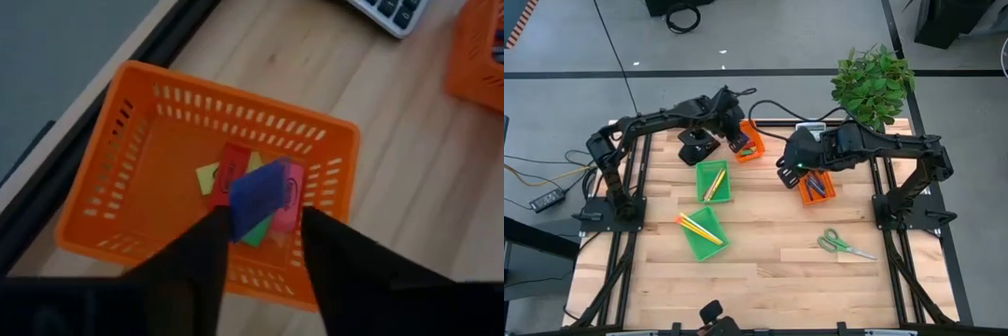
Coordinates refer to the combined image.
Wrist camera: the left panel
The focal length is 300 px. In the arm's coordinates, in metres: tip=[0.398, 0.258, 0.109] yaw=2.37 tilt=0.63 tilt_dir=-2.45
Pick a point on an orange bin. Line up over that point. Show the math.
Orange bin: at (129, 159)
Where the gripper would land: (246, 239)
Gap right in the picture ≈ -0.081 m
Gap up in the picture ≈ 0.053 m
Picture right, in the arm's axes = (cos(yaw), sin(yaw)) = (cos(2.37), sin(2.37)) = (-0.717, 0.697)
Picture up, in the arm's axes = (-sin(yaw), cos(yaw)) = (-0.697, -0.717)
Move = gap right * picture right + gap up * picture up = -0.081 * (-0.717, 0.697) + 0.053 * (-0.697, -0.717) = (0.021, -0.094) m
New position = tip + move = (0.398, 0.258) + (0.021, -0.094) = (0.419, 0.164) m
Length of the move = sqrt(0.021^2 + (-0.094)^2) = 0.096 m
Lined up to begin with (within 0.02 m)? 0.096 >= 0.02, so no
